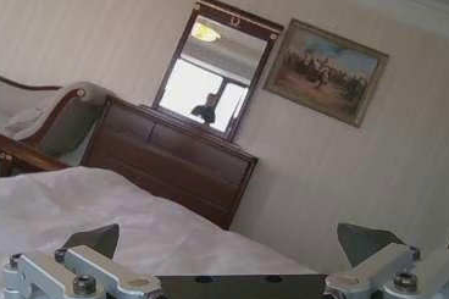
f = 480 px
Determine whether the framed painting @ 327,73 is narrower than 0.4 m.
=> No.
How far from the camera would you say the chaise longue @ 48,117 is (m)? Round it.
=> About 3.1 m.
